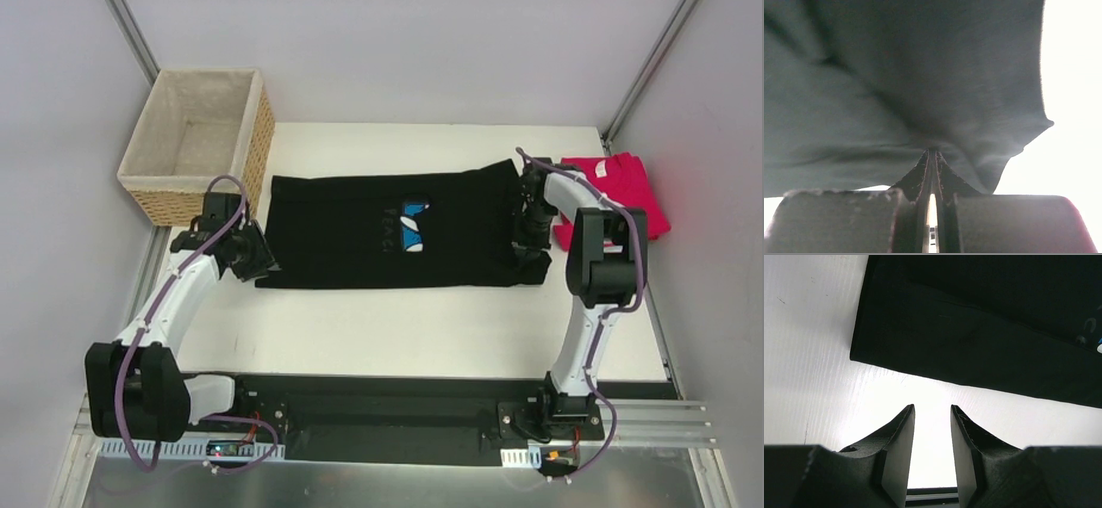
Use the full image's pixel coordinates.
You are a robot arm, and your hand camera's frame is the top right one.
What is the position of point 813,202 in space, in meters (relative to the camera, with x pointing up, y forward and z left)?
(-0.012, 0.032, 0.019)

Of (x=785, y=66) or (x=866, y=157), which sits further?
(x=866, y=157)

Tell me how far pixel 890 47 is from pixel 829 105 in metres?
0.053

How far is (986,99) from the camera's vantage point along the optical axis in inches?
4.58

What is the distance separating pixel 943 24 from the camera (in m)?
0.086

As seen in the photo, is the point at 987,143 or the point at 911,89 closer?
the point at 911,89

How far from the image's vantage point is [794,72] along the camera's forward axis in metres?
0.105

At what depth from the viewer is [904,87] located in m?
0.113

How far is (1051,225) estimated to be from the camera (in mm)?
30

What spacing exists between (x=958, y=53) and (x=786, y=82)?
92 millimetres

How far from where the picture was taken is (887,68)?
10.5 centimetres

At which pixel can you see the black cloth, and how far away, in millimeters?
[896, 79], 110 millimeters

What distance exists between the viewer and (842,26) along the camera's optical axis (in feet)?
0.290

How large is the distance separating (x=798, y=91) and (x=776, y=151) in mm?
65

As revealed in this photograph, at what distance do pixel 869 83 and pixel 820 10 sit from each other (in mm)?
39

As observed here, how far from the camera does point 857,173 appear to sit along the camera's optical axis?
0.169 metres

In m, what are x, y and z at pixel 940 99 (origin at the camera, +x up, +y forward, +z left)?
(0.018, 0.118, -0.004)

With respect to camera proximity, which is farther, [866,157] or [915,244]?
[866,157]
